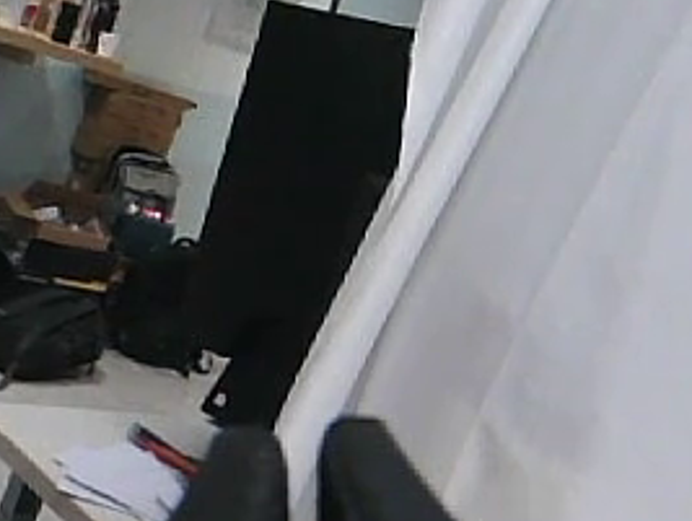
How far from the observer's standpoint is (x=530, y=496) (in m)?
0.81

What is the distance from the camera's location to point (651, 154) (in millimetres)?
799

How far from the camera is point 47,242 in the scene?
16.420ft

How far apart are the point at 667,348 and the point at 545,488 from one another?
4.65 inches

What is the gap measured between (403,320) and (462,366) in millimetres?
67

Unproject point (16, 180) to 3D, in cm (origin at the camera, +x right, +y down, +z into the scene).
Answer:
(-141.5, -34.5, 539.8)

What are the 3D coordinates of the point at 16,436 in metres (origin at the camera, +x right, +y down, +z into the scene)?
(-0.361, 0.194, 1.387)

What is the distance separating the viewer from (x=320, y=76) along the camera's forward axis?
1.33 m

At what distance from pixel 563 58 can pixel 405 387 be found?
0.827 feet

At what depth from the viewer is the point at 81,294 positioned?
508.5 cm

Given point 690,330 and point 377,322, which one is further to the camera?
point 377,322

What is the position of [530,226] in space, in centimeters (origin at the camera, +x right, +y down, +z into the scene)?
(12.1, -2.3, 85.5)

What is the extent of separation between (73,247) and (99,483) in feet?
12.74

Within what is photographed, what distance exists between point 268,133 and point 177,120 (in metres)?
4.43

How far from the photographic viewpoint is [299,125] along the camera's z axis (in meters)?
1.32

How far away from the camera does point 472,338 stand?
87.3cm

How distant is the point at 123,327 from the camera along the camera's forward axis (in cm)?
540.3

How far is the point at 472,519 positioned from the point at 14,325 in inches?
156.69

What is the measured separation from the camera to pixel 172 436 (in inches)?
62.22
